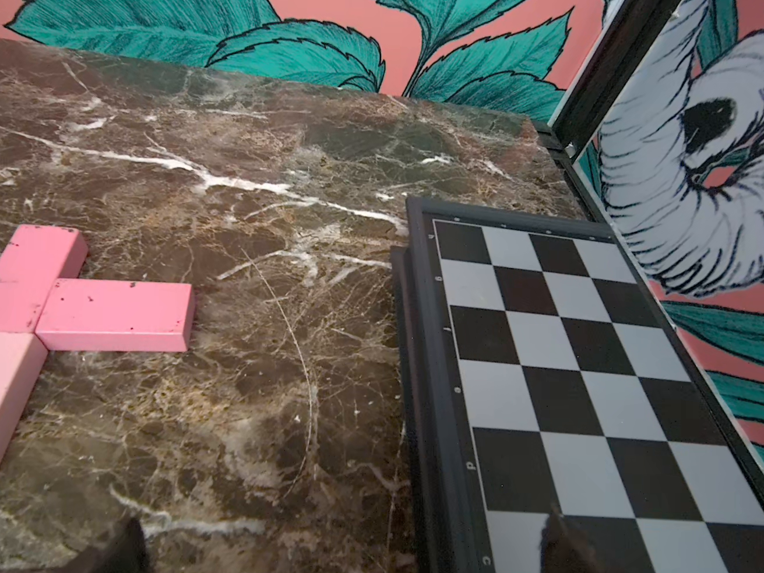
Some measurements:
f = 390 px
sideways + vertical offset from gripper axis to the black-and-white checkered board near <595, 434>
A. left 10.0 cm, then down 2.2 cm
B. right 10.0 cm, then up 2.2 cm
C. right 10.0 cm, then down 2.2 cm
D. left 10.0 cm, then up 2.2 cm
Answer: C
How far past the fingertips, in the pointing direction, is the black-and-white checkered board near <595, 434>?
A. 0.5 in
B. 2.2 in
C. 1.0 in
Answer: B
